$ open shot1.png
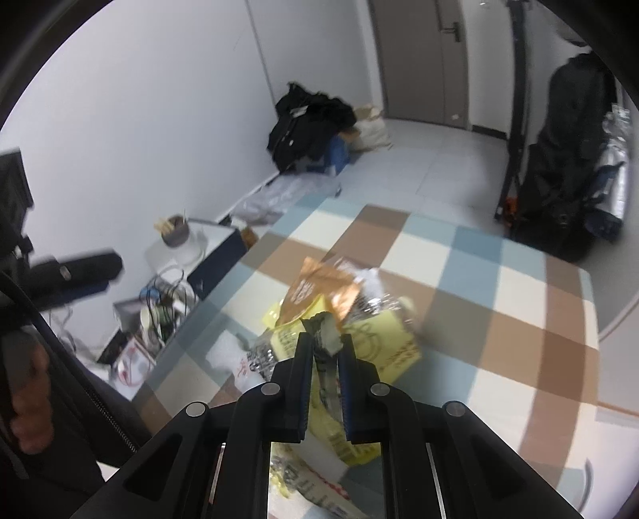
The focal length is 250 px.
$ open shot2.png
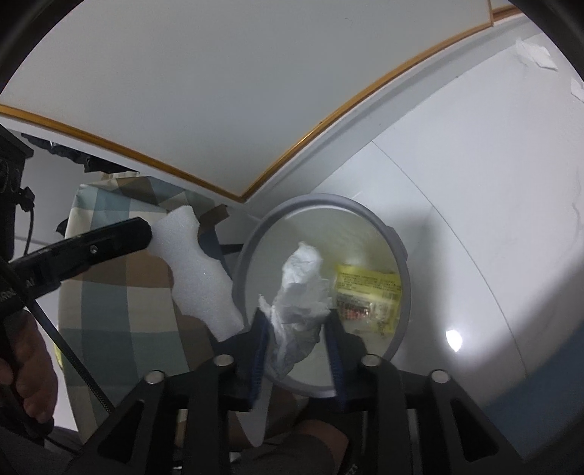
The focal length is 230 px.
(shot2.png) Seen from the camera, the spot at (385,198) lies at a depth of 0.422 metres.
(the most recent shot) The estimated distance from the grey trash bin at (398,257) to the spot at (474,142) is 0.374 metres.
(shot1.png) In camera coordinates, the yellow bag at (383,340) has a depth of 0.170 metres.
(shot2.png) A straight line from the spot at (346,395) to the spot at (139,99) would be 0.342 metres long.
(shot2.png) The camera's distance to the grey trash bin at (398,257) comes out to 0.171 metres.
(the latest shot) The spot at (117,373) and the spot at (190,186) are 0.301 metres apart.
